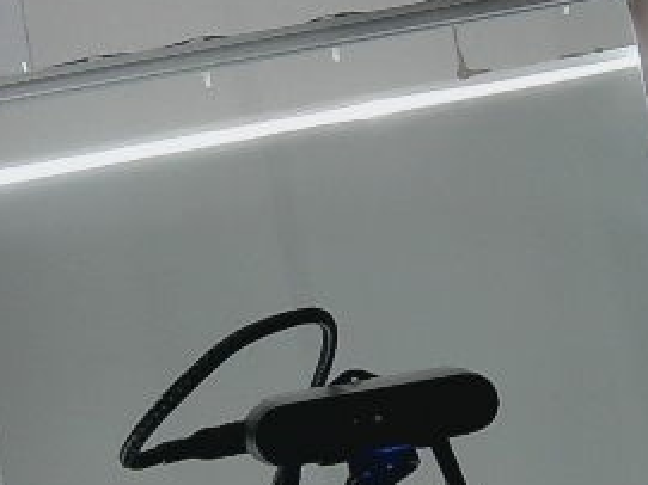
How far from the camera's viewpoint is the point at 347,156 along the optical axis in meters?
2.370

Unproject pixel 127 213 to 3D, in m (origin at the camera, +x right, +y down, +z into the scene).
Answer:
(-0.409, -0.058, 2.364)

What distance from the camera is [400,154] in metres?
2.369

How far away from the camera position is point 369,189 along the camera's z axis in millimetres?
2360

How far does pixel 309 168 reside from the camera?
7.768ft

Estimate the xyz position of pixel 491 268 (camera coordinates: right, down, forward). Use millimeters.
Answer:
(354, 56, 2340)

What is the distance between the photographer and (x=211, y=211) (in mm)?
2359

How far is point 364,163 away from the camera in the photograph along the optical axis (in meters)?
2.367

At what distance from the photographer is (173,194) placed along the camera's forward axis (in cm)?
236.8

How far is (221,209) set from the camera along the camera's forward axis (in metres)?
2.360

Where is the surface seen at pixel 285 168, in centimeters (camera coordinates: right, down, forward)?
(-8.0, -15.4, 237.0)

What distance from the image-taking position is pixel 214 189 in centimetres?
236.7
